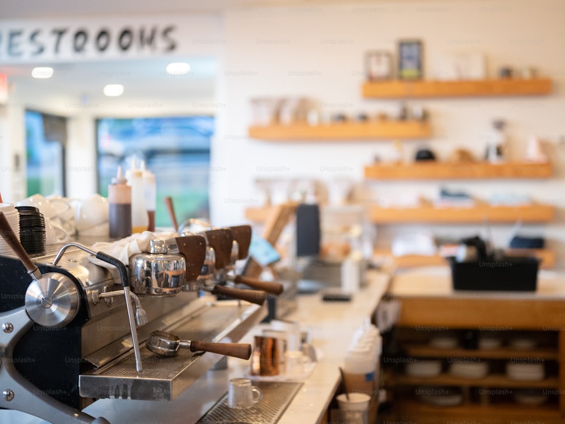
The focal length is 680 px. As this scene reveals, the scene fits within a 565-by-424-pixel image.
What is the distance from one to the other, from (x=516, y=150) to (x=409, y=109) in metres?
0.96

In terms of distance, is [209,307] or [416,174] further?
[416,174]

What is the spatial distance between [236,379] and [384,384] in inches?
71.7

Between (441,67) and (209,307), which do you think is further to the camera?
(441,67)

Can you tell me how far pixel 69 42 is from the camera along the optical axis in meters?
6.33

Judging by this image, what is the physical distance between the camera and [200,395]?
197 cm

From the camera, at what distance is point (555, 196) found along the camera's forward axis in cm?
573

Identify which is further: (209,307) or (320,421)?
(209,307)

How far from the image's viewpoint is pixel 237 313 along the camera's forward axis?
2.18 meters

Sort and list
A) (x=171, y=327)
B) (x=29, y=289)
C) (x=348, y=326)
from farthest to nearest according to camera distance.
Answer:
(x=348, y=326) → (x=171, y=327) → (x=29, y=289)

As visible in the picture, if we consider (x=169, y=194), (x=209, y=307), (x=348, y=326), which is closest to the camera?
(x=209, y=307)

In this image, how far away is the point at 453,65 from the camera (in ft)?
18.8

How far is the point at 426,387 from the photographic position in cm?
386

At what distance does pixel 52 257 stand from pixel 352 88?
4.72m

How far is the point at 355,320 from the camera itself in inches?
117

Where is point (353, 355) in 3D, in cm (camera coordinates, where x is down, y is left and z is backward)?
(47, -23, -224)

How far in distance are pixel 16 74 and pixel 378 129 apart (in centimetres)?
385

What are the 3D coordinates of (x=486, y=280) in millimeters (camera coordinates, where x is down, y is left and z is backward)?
(380, -1125, -3785)

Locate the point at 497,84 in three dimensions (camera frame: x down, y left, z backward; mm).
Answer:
(-1039, -1755, -5591)

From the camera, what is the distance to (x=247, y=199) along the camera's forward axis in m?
6.09

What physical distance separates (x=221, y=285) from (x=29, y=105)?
692 centimetres

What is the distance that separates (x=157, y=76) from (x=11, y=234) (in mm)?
6379

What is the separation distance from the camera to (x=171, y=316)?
6.56 ft
